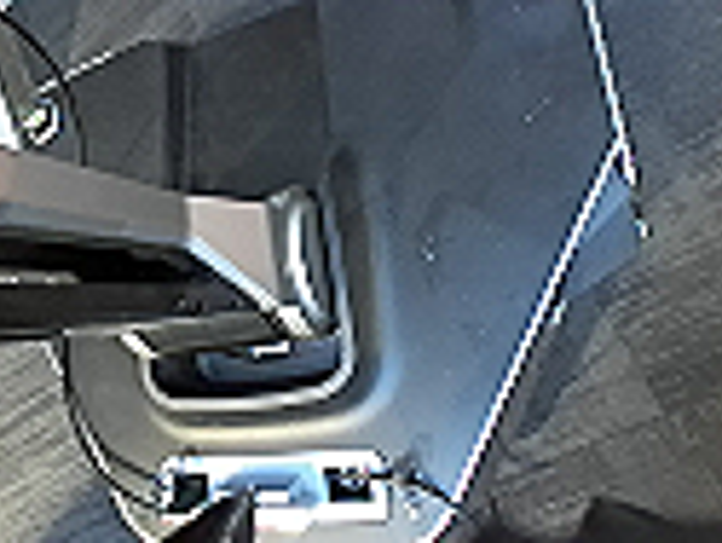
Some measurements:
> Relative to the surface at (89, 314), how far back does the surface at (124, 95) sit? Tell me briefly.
by 13.3 inches
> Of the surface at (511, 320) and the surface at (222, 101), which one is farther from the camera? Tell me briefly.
the surface at (222, 101)
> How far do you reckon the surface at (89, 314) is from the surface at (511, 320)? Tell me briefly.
Roughly 11.6 inches.
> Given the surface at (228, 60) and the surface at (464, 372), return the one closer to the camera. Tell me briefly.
The surface at (464, 372), by the look of it.
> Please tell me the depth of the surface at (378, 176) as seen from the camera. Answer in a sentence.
It's 17.7 inches away.
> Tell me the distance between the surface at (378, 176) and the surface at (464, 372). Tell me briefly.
Somewhere around 7.2 inches.
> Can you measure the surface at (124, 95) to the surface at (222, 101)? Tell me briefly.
Straight line: 4.6 inches.
